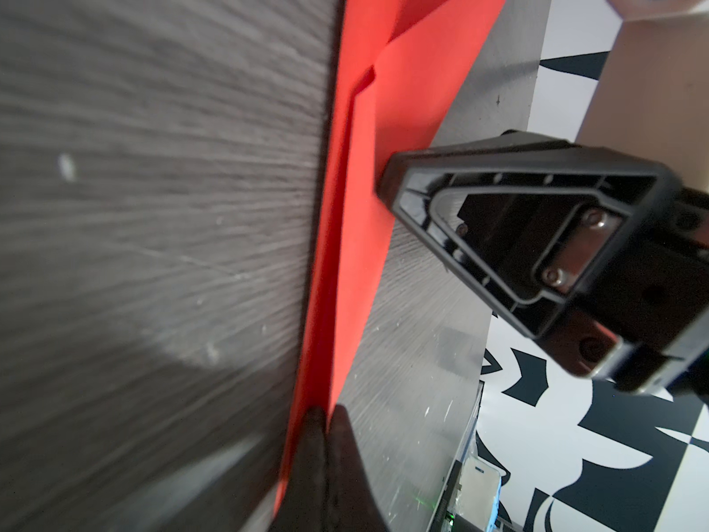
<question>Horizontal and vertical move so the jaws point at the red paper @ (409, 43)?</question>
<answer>right by 0.027 meters, up by 0.101 meters</answer>
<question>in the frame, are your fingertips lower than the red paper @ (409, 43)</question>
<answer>yes</answer>
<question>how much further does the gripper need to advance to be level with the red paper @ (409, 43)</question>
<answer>0.044 meters</answer>
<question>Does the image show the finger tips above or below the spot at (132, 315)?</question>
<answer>below</answer>
